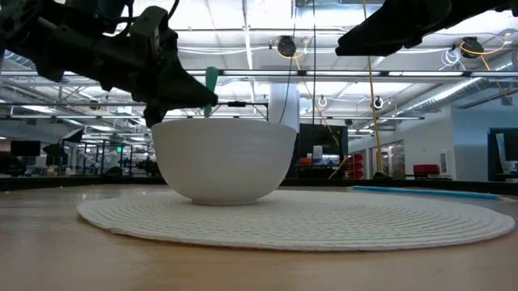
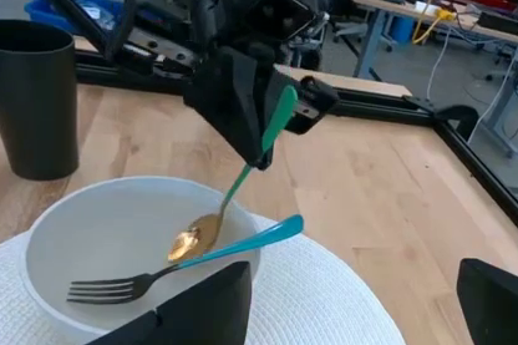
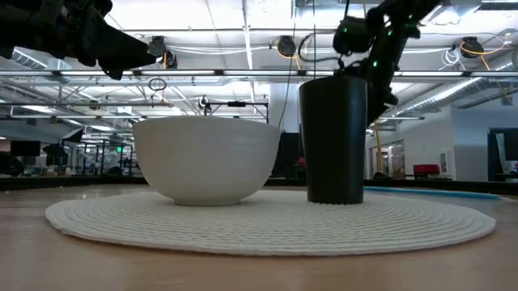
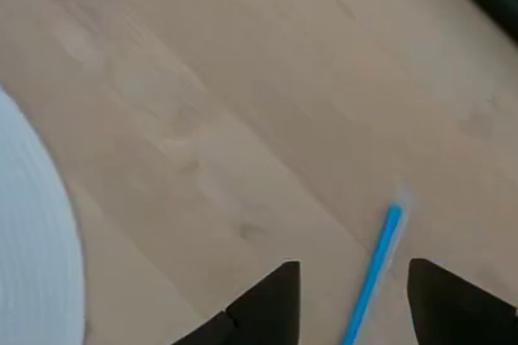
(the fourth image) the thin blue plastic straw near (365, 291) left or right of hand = right
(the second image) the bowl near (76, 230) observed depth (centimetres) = 28.6
